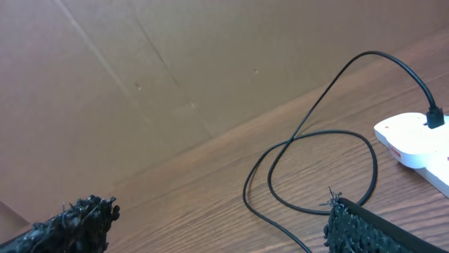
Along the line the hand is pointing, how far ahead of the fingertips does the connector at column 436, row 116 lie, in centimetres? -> ~16.1 centimetres
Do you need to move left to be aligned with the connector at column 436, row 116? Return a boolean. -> False
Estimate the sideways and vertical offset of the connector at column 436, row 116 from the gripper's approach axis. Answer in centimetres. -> Right 23.5 centimetres, down 2.3 centimetres
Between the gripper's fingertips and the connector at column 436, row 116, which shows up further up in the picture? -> The connector at column 436, row 116
